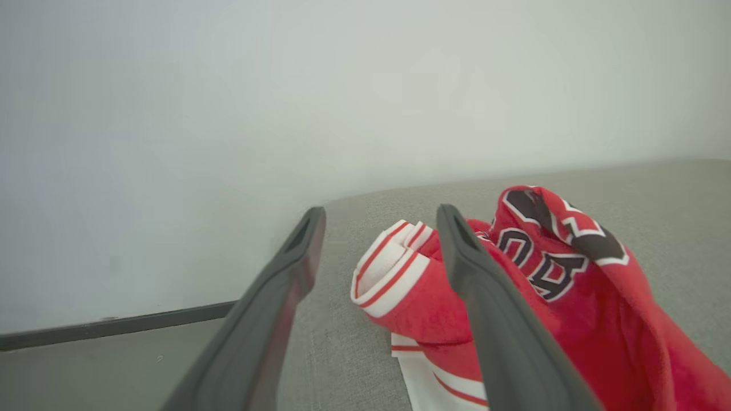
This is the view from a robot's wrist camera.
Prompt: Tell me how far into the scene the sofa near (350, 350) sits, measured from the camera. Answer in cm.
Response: 18.8 centimeters

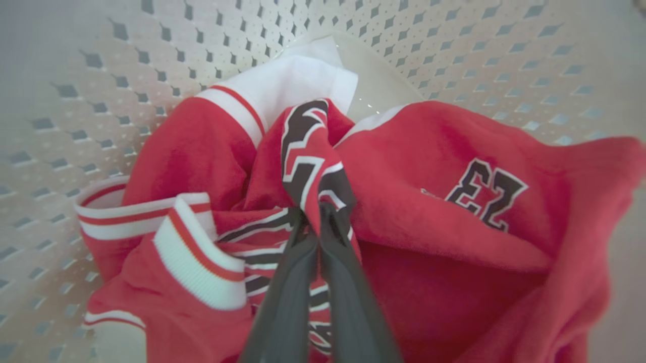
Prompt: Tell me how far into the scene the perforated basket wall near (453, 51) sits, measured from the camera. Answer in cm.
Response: 13.0 centimeters

